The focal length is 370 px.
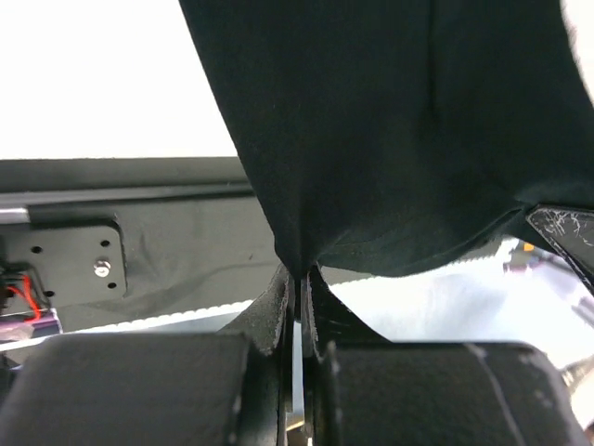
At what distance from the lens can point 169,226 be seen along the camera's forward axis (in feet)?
0.905

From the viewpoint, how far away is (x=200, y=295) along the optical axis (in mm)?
325

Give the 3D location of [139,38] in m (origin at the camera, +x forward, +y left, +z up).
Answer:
(0.203, 0.092, 0.105)

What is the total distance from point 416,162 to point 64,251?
257 mm

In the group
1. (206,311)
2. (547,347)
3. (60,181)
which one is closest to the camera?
(60,181)

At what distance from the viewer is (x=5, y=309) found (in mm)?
235

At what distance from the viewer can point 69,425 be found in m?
0.029

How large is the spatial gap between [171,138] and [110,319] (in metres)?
0.164

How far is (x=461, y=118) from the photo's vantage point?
26.0 cm

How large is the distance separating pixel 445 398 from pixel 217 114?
242mm

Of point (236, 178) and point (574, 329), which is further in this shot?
point (574, 329)

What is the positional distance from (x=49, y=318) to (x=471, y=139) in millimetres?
345

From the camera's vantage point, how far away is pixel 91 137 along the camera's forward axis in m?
0.222

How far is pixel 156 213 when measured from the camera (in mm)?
266

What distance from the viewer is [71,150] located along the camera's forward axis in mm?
222

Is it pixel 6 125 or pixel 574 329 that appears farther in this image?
pixel 574 329

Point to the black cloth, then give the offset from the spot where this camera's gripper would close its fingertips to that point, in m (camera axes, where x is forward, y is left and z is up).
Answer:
[390, 130], offset (0.106, -0.064, 0.085)

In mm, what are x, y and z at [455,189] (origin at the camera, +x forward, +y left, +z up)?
(274, -116, 27)
